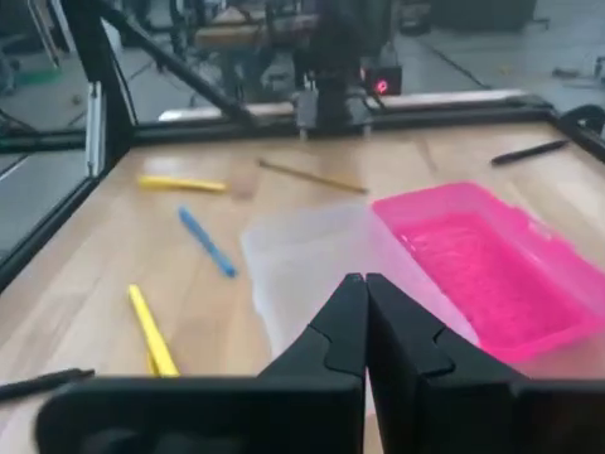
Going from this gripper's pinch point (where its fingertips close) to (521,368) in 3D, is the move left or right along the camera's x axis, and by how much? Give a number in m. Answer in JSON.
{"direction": "right", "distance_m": 0.140}

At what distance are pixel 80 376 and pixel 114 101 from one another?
0.495 meters

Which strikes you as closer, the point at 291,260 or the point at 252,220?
the point at 291,260

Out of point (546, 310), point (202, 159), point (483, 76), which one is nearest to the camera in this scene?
point (546, 310)

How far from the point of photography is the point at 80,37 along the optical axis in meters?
0.620

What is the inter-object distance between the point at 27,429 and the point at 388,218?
0.349 meters

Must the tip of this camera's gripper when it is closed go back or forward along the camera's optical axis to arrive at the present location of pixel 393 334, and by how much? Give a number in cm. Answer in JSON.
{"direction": "back", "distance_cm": 3.5}

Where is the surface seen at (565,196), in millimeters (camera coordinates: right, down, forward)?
(318, -37, 474)

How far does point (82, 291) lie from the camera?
403 mm

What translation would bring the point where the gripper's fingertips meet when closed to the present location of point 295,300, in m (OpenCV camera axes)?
(-0.023, 0.047, 0.257)

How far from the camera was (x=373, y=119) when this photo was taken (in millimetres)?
694

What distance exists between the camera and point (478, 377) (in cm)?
5.6

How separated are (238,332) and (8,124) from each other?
666 millimetres

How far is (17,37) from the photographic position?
14.540ft

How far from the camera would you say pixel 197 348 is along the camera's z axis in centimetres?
33.0

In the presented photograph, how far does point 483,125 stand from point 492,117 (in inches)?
0.95

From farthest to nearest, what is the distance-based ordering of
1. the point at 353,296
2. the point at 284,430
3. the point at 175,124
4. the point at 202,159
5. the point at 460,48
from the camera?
the point at 460,48 → the point at 175,124 → the point at 202,159 → the point at 353,296 → the point at 284,430

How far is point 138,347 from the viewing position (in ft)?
1.106

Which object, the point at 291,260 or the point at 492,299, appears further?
the point at 291,260

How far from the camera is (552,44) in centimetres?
434.8

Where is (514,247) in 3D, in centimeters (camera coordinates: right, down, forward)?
(21.0, 2.1, 39.2)

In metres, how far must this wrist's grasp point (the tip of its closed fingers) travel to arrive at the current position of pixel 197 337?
0.264

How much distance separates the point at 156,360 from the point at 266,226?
6.16 inches

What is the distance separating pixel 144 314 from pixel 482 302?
28.8cm

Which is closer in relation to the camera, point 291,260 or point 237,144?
point 291,260

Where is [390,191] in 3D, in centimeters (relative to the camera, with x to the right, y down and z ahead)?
(11.2, -4.6, 51.8)

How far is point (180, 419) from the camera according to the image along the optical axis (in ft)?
0.114
